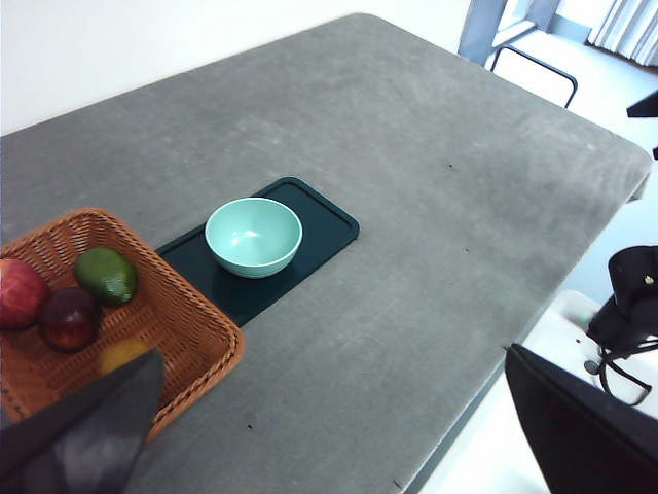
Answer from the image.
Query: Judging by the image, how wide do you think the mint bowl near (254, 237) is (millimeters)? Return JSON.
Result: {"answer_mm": 122}
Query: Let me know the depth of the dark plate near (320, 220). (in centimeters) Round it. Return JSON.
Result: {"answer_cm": 70}
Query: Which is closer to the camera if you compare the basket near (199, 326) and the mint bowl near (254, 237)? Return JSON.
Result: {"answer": "basket"}
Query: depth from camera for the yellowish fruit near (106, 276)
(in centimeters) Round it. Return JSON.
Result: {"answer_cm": 52}
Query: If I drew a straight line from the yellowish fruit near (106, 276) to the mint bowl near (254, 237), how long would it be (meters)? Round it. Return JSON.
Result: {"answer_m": 0.20}
